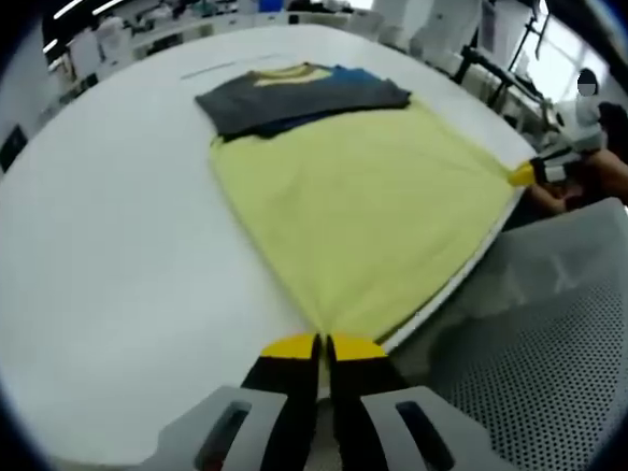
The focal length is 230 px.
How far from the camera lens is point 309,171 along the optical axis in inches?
7.83

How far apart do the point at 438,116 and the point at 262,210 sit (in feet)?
1.125

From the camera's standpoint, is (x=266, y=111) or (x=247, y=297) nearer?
(x=247, y=297)

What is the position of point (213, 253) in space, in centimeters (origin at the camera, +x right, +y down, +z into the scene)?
(-7.5, 1.3, 15.8)

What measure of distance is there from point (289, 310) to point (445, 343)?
11.9 cm

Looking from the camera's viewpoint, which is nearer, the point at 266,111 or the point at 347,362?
the point at 347,362

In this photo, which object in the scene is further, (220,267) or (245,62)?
(245,62)

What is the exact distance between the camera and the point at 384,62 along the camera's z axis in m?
0.470

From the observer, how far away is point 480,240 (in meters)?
0.184

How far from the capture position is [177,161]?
0.205m

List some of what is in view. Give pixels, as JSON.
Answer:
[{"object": "grey mesh chair", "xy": [538, 340]}, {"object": "white round table", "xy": [108, 275]}]

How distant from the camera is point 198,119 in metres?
0.249

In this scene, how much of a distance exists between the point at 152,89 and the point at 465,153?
0.602 meters

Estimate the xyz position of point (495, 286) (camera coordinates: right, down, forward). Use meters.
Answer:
(0.170, 0.048, 0.162)

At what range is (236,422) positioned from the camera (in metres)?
0.049

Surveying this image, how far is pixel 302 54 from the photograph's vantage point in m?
0.434

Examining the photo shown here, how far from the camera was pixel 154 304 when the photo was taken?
132 mm

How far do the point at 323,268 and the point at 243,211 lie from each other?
0.078 m
